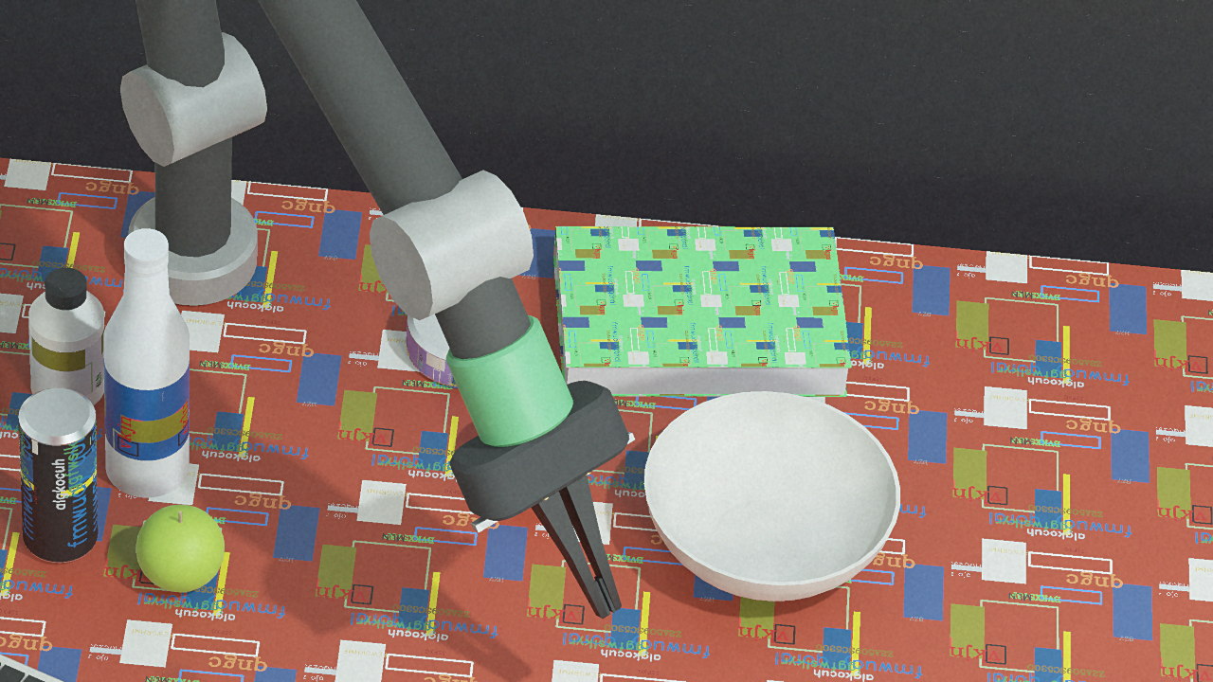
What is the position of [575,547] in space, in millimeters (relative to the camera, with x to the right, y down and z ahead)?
(-21, 138, 3120)

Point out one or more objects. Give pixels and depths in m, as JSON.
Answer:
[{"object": "book", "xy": [701, 310], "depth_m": 3.472}, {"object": "bottle", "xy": [67, 336], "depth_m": 3.347}]

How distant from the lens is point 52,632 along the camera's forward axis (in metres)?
3.262

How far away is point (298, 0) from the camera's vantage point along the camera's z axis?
3085mm

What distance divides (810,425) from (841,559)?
0.107 m

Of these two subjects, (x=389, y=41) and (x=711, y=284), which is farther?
(x=389, y=41)

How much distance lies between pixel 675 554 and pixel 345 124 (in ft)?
1.416

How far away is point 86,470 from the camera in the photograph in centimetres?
324.4

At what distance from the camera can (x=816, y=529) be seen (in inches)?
132.65

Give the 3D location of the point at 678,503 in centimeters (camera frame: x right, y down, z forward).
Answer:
(5.2, 11.7, 335.9)

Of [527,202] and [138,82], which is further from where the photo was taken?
[527,202]

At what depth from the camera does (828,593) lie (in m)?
3.335

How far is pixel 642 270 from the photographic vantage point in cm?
349.6

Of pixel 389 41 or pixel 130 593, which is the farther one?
pixel 389 41

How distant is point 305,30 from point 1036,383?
0.702 m

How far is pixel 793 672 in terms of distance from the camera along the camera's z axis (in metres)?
3.284

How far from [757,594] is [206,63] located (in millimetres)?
550

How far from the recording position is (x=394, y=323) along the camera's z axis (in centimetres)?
348.6
